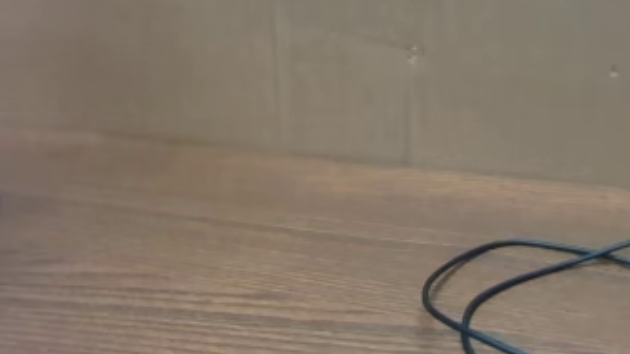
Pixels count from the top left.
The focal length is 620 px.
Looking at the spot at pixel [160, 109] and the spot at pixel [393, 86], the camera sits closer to the spot at pixel [393, 86].
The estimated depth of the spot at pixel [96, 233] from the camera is 55.9cm.
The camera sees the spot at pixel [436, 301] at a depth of 42.9cm.
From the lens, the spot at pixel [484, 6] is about 56.8cm away.
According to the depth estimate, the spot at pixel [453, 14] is 58.2cm from the camera.
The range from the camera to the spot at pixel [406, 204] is 57.1cm.
